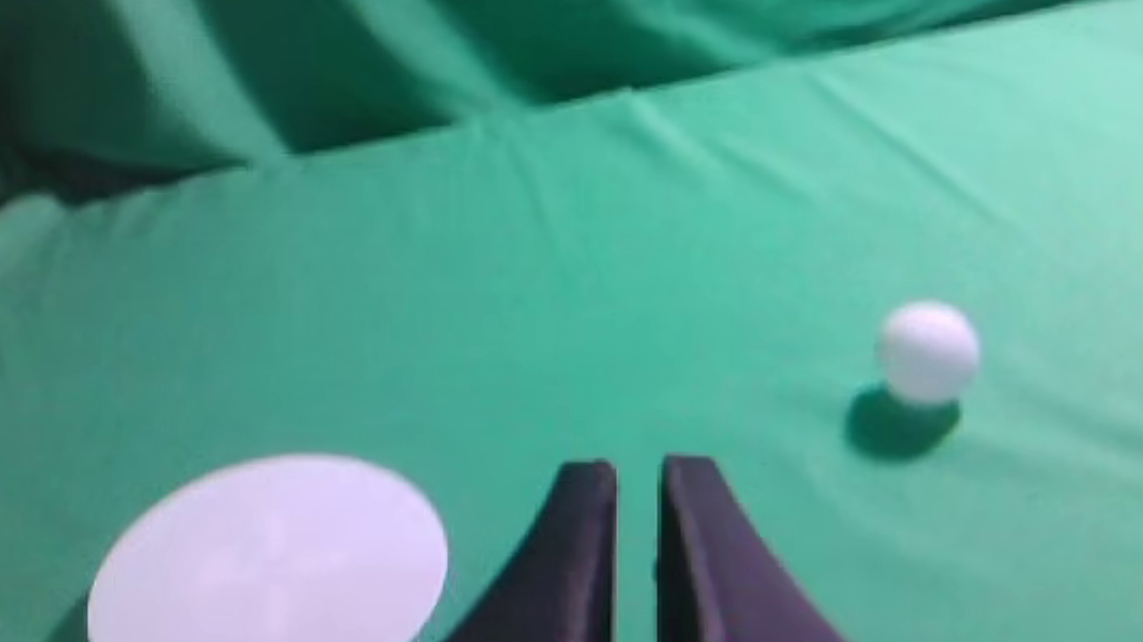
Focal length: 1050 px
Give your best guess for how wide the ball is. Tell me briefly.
From the image, the width of the ball is estimated at 3.8 cm.

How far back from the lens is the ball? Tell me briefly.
From where the picture was taken, the ball is about 40.5 cm away.

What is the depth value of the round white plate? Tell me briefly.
The estimated depth of the round white plate from the camera is 36.8 cm.

